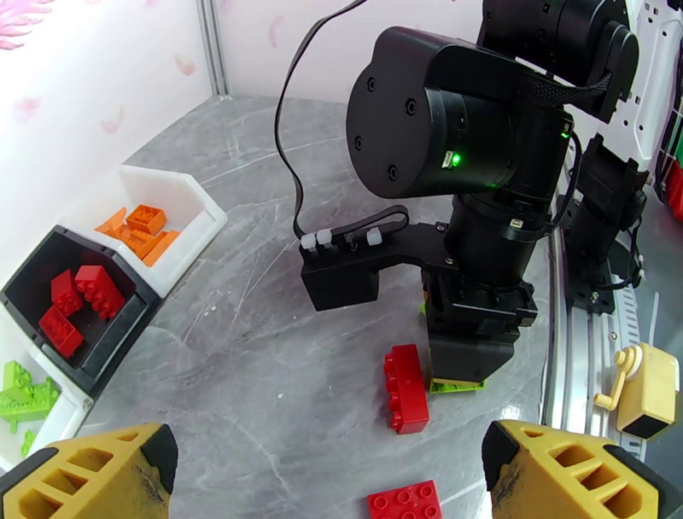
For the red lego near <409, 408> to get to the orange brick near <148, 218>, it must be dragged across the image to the left.
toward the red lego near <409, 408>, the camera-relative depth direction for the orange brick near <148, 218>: closer
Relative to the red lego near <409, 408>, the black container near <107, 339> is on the left in the image.
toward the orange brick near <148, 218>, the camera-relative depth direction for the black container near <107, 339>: farther
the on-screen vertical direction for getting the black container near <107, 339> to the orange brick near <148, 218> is up
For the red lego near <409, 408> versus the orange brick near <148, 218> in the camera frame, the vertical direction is down.
